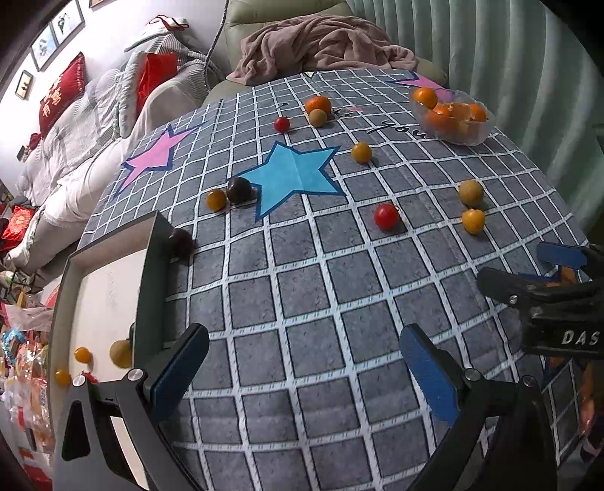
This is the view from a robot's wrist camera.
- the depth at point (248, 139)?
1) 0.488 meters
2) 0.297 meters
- 2) 0.297 meters
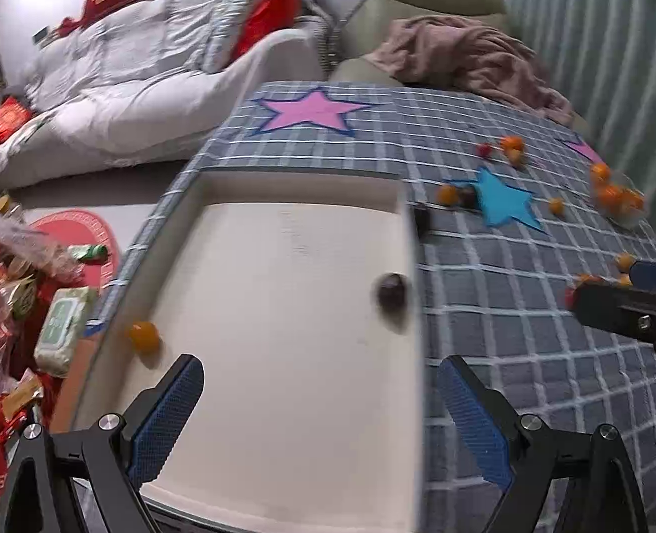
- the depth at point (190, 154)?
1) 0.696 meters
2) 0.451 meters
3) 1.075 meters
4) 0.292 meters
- 3) 1.075 meters
